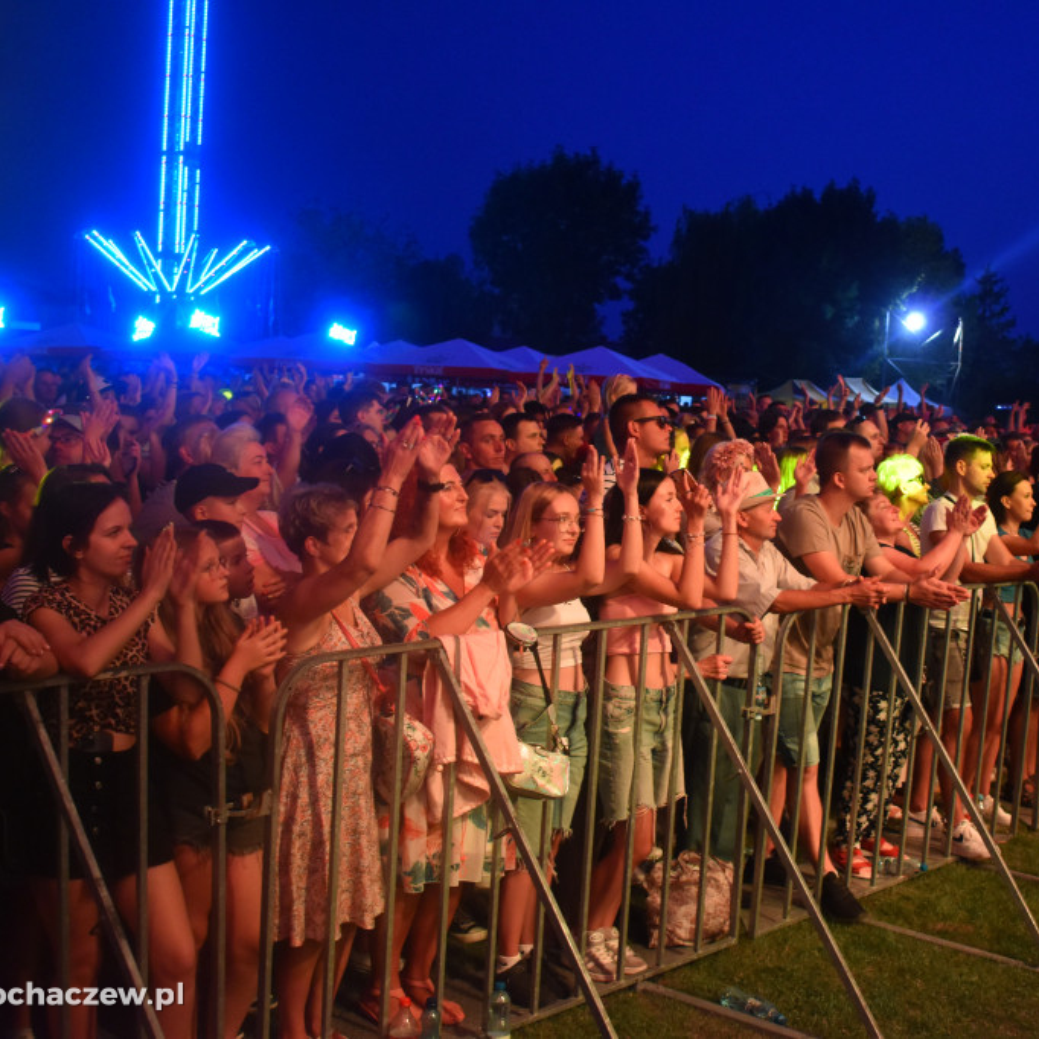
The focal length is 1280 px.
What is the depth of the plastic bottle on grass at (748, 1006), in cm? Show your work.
Endpoints: (720, 994), (787, 1019)
Physical size ≈ 26.7 cm
Size in pixels = √((787 - 720)² + (1019 - 994)²) = 72 px
Depth = focal length × physical size / size in pixels = 1280 × 26.7 / 72 = 474.7 cm
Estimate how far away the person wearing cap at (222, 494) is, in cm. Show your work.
Endpoints: (175, 485), (258, 485)
Physical size ≈ 28.1 cm
Size in pixels = 258 - 175 = 83 px
Depth = focal length × physical size / size in pixels = 1280 × 28.1 / 83 = 433.3 cm
